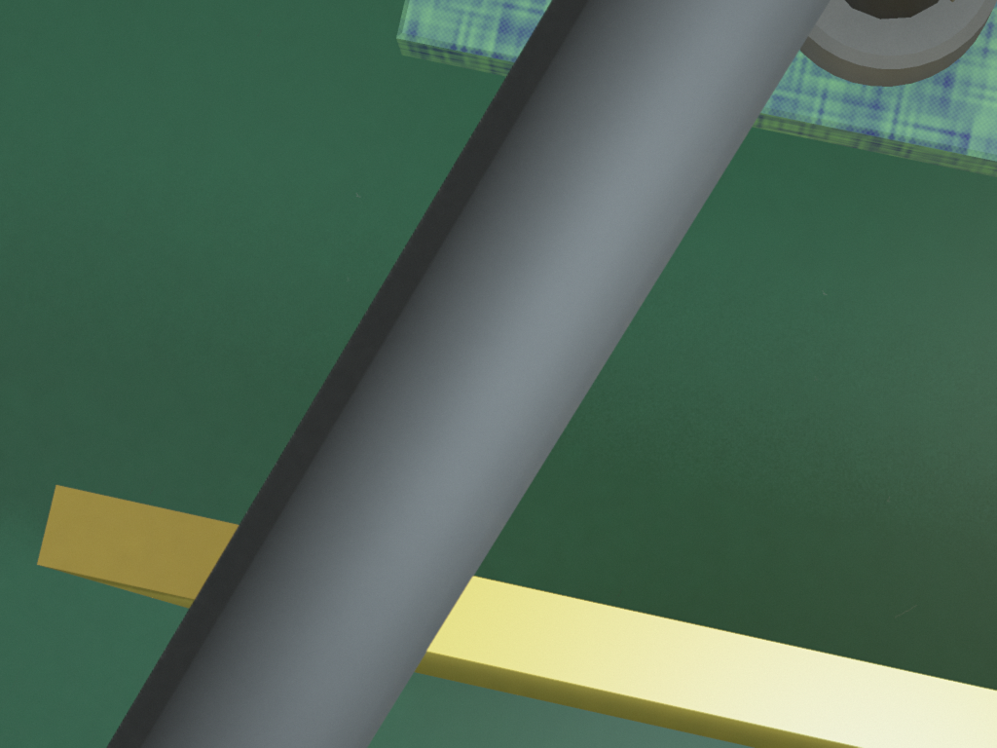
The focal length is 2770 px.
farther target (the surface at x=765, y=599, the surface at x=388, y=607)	the surface at x=765, y=599
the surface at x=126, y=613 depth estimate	1.72 metres
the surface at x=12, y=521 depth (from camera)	1.73 metres
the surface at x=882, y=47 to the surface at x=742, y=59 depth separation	0.44 metres
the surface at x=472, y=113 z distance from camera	1.75 metres
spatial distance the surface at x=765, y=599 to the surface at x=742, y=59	1.17 metres
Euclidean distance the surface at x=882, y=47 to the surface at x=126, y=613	0.86 metres
